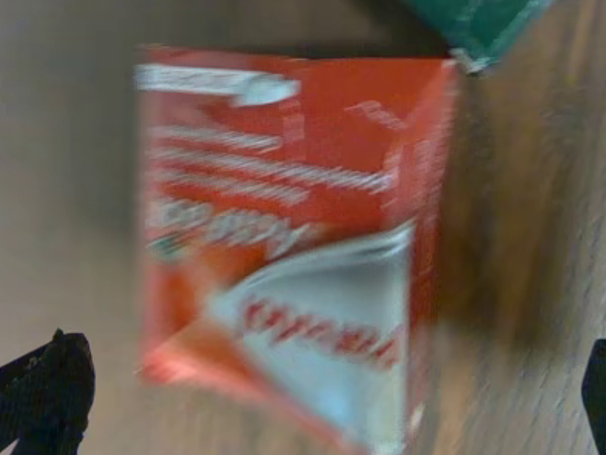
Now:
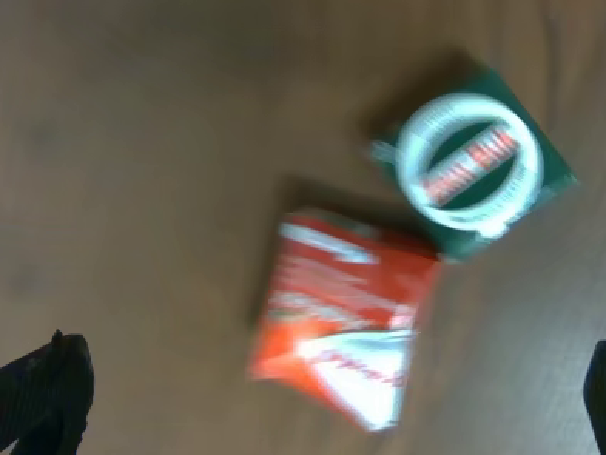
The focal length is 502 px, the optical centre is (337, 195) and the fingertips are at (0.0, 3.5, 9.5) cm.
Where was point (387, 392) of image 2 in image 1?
[385, 377]
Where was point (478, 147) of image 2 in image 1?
out of view
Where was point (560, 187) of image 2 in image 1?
out of view
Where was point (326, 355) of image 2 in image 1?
[255, 317]
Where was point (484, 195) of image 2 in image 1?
out of view
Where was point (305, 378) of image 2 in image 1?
[233, 369]
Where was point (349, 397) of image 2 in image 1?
[316, 397]
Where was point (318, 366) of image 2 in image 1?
[247, 342]
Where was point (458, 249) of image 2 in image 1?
[488, 28]
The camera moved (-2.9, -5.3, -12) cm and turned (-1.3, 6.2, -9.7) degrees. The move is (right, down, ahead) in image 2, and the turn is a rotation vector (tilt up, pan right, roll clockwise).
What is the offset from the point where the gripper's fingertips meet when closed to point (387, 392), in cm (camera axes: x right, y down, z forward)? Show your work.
In image 1: (385, 377)
Lens distortion: small
With the camera's turn undone = (385, 377) rotated by (1.3, -6.2, 9.7) degrees = (301, 365)
Disparity in x = 301 - 387 = -86 px
Pixels from centre = 301 - 337 = -36 px
Depth = (focal length * move right - pixels from centre * move ahead) / disparity = (502 * (-2.9) - (-36) * (-12)) / (-86) = (-1455.8 - 432) / (-86) = -1887.8 / (-86) = 22.0 cm
Right of the camera = (x - centre x) * depth / focal length = (387 - 337) * 22.0 / 502 = 2.2 cm
Down from the camera = (y - centre y) * depth / focal length = (392 - 195) * 22.0 / 502 = 8.6 cm
From the fingertips = (right, down, depth) - fingertips = (2.2, 8.6, 22.0) - (0.0, 3.5, 9.5) = (2.2, 5.1, 12.5) cm
If I closed now, would that point be between the fingertips? no
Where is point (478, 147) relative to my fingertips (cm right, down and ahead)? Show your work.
In image 1: out of view, so can't triangulate
Estimated depth: about 20.8 cm
Right of the camera = (x - centre x) * depth / focal length = (478 - 337) * 20.8 / 502 = 5.8 cm
Down from the camera = (y - centre y) * depth / focal length = (147 - 195) * 20.8 / 502 = -2.0 cm
From the fingertips = (right, down, depth) - fingertips = (5.8, -2.0, 20.8) - (0.0, 3.5, 9.5) = (5.8, -5.5, 11.3) cm
If I closed now, would that point be between the fingertips? no
